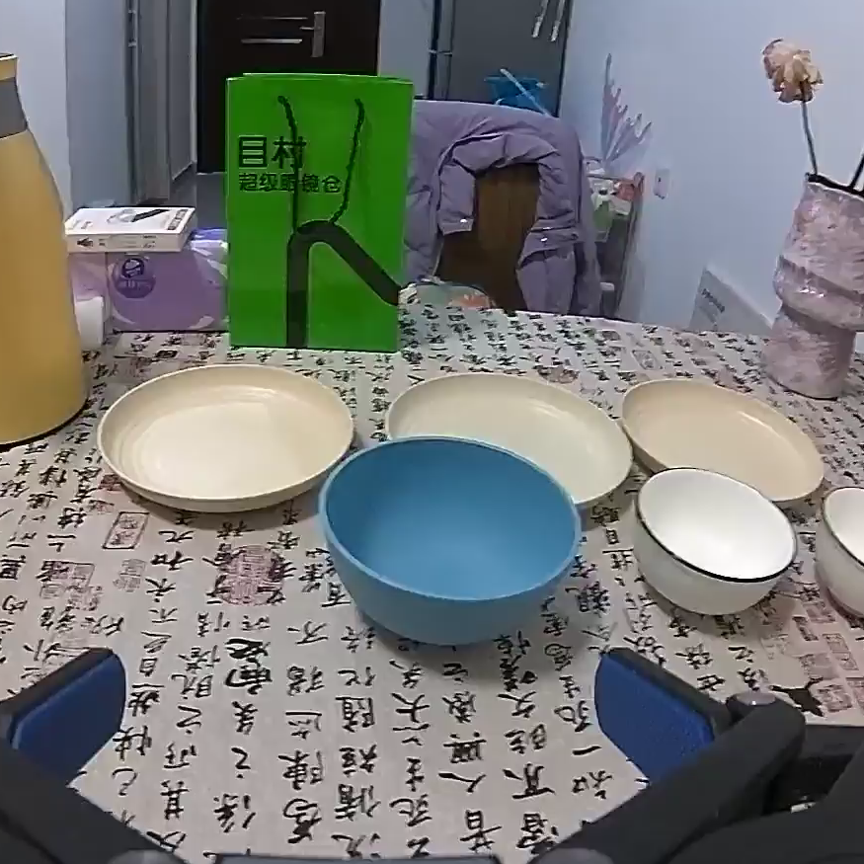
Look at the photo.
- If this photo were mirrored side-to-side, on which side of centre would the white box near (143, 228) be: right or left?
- right
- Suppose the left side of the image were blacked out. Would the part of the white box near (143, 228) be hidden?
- yes
